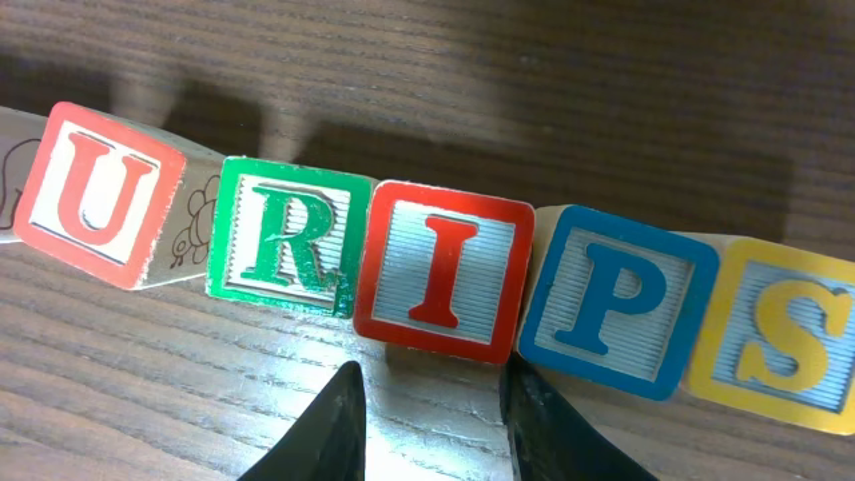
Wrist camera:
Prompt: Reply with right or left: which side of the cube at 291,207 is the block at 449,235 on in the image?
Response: Right

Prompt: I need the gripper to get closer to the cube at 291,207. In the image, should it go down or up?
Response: Up

